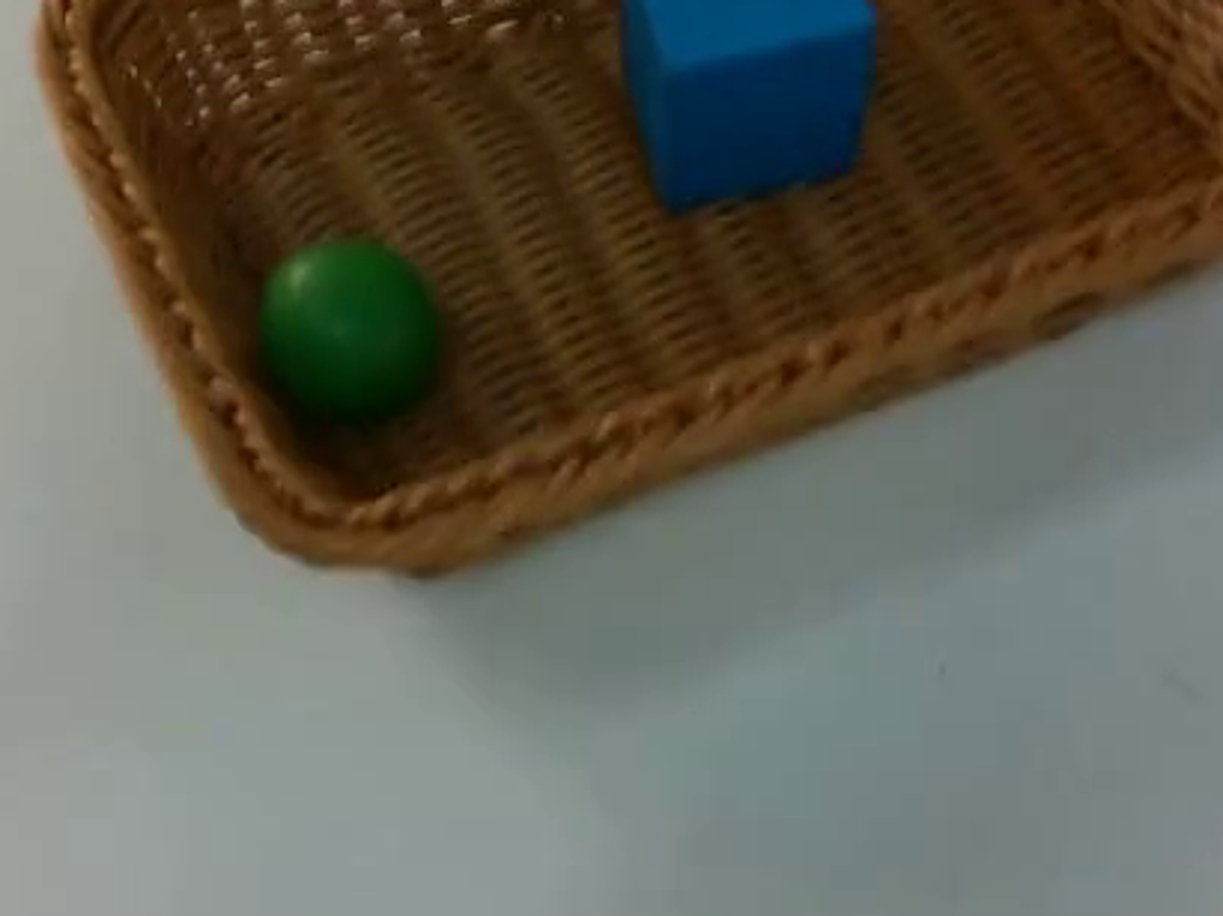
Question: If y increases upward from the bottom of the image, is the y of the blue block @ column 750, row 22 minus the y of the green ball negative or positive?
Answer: positive

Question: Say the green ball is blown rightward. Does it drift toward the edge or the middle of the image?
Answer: the middle

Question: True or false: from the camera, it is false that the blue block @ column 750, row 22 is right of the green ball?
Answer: false

